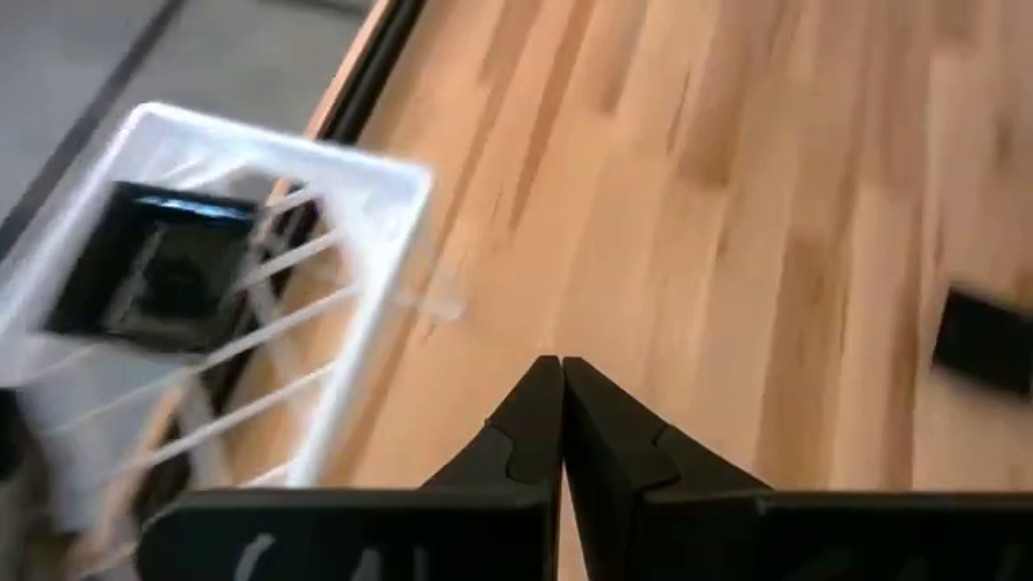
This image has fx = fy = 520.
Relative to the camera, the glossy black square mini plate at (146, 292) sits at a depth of 18.3 centimetres.
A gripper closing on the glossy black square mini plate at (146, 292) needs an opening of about 5.6 centimetres.
